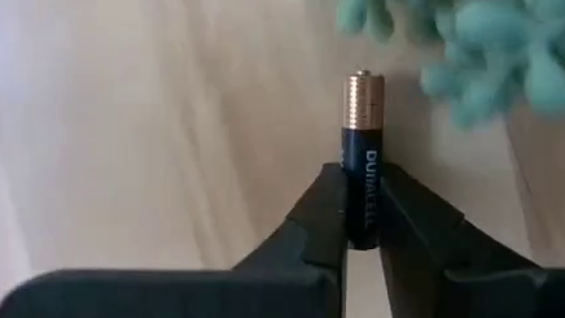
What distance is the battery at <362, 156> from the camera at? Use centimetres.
Roughly 9.8 centimetres.
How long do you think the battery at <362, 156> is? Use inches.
Roughly 1.6 inches.
